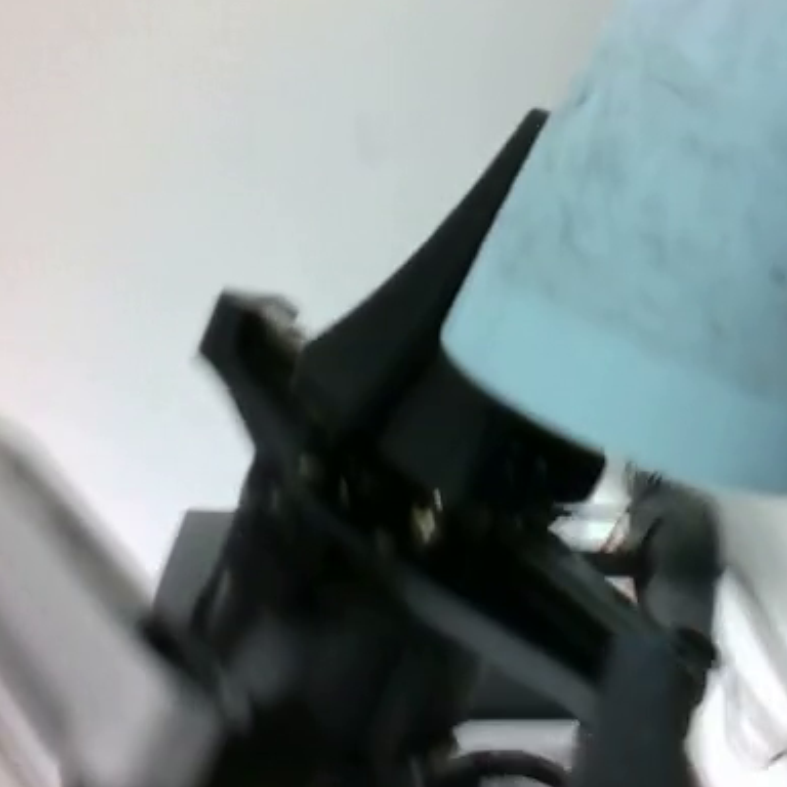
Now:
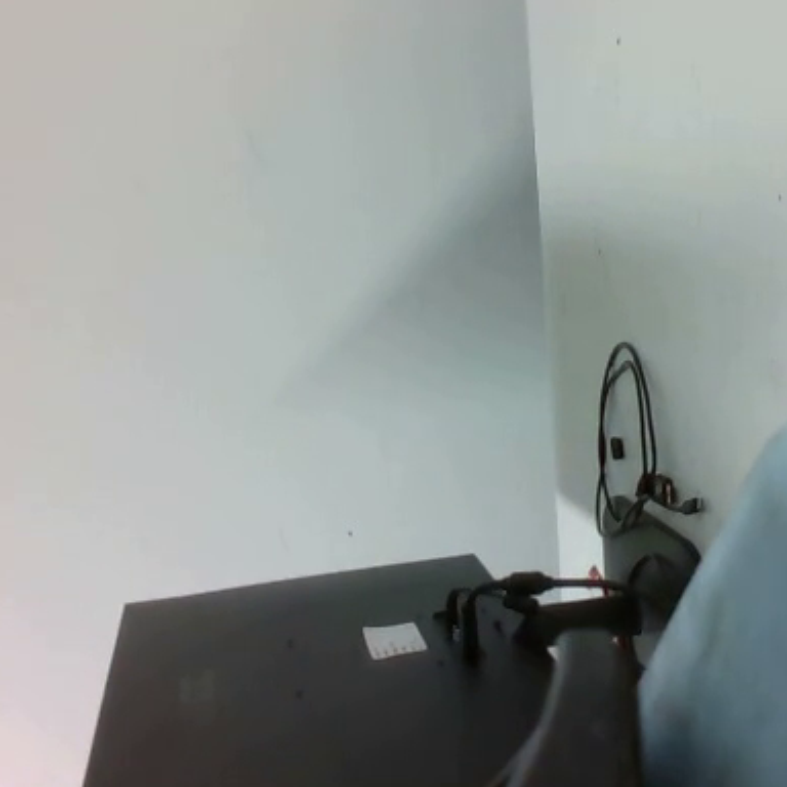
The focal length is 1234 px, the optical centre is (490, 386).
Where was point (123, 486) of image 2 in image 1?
[183, 412]
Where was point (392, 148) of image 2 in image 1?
[476, 142]
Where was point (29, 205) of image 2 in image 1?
[145, 142]
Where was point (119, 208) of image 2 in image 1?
[224, 157]
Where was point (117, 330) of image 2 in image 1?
[202, 268]
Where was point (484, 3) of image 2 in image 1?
[580, 24]
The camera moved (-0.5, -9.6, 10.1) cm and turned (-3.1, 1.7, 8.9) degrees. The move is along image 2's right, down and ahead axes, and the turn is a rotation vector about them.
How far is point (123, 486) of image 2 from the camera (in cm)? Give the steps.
Match in image 1: (183, 412)
Lens distortion: small
Without the rotation = (183, 412) rotated by (3.1, -1.7, -8.9) degrees = (147, 396)
Disparity in y = 396 - 486 = -90 px
Pixels from centre = 396 - 386 = 10 px
Depth = (focal length × move down - pixels from centre × move ahead) / disparity = (1234 × (-9.6) - 10 × 10.1) / (-90) = (-11846.4 - 101) / (-90) = -11947.4 / (-90) = 132.7 cm
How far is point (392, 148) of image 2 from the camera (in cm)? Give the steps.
Match in image 1: (476, 142)
Lens distortion: small
Without the rotation = (476, 142) rotated by (3.1, -1.7, -8.9) degrees = (396, 80)
Disparity in y = 80 - 148 = -68 px
Pixels from centre = 80 - 386 = -306 px
Depth = (focal length × move down - pixels from centre × move ahead) / disparity = (1234 × (-9.6) - (-306) × 10.1) / (-68) = (-11846.4 - (-3090.6)) / (-68) = -8755.8 / (-68) = 128.8 cm
